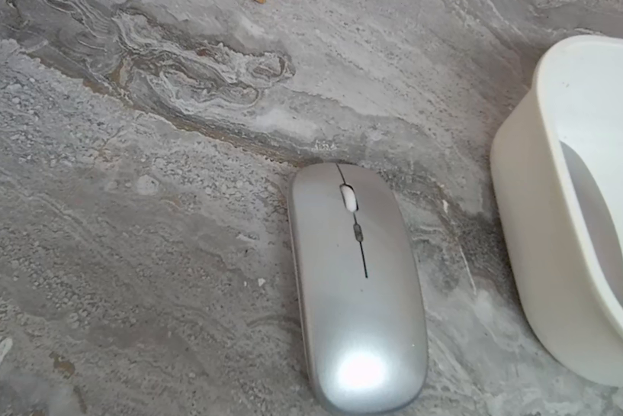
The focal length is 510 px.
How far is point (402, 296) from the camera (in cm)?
22.1
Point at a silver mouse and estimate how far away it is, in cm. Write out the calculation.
Location: (357, 283)
Opposite edges: (298, 294), (419, 279)
Span in the image = √((419 − 298)² + (294 − 279)²) = 122 px
Actual span ≈ 5.5 cm
Distance from the camera = focal length × actual span ÷ span in the image = 510 × 5.5 ÷ 122 = 23.0 cm
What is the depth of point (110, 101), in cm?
26.2
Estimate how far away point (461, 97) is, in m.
0.32
